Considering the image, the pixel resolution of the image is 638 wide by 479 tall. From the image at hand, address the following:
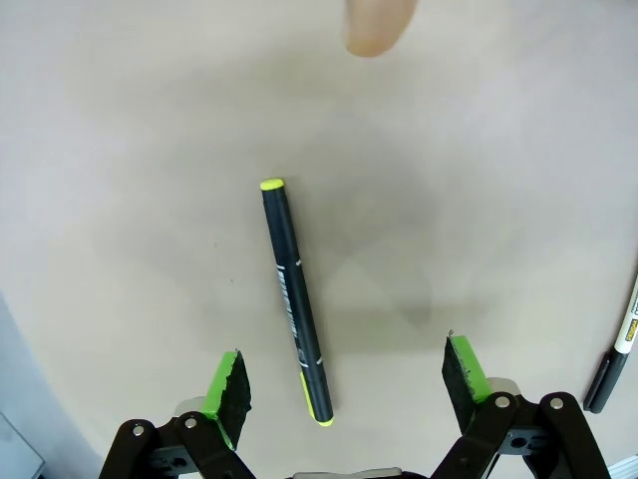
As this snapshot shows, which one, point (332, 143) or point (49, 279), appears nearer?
point (332, 143)

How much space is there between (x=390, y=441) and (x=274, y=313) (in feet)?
0.376

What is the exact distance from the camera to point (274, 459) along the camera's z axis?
0.223 m

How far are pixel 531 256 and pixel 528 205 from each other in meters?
0.025

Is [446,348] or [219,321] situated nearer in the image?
[446,348]

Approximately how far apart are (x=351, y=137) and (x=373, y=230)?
3.9cm

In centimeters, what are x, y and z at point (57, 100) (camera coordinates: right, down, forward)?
(-13.5, -7.9, 13.4)

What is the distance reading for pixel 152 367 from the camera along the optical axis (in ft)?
0.647

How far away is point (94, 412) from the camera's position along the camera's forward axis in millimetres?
232

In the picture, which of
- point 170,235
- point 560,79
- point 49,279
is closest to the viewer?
point 560,79

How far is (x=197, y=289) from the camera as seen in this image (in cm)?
16.9

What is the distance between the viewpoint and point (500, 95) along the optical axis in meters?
0.119

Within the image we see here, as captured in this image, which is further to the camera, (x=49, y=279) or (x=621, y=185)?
(x=49, y=279)

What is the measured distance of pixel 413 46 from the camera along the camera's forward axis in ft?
0.380

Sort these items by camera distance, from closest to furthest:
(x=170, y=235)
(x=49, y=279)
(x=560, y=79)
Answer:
(x=560, y=79), (x=170, y=235), (x=49, y=279)

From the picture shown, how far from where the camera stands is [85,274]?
174 millimetres

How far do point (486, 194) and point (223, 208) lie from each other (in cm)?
11.1

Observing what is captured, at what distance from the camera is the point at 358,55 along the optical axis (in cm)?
12.0

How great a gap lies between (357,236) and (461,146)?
0.056 m

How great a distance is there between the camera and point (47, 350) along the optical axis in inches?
8.26

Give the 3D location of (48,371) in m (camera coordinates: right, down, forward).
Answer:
(-0.225, 0.093, 0.221)

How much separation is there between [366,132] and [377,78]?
21mm

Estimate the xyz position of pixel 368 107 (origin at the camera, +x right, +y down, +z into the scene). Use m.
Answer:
(0.016, -0.057, 0.128)
